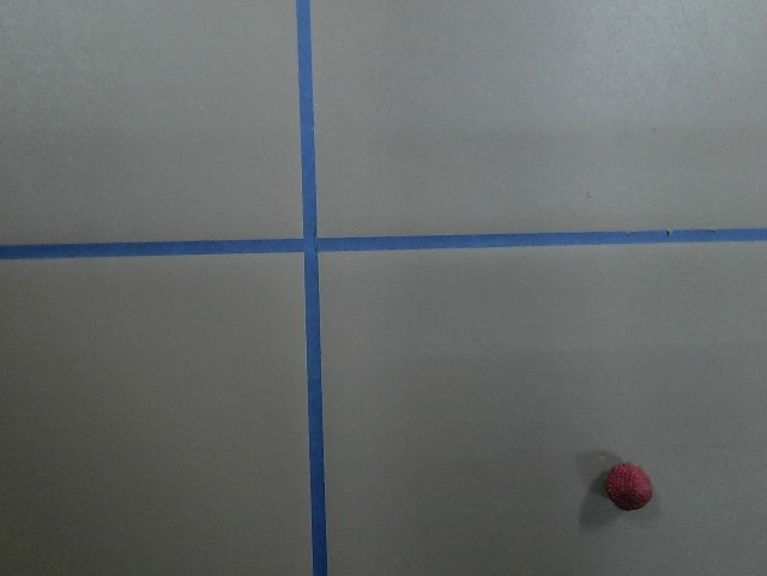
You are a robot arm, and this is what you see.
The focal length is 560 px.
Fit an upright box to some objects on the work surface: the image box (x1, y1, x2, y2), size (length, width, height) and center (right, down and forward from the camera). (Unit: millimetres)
- red raspberry: [605, 463, 652, 511]; [28, 24, 28]; [168, 137, 387] mm

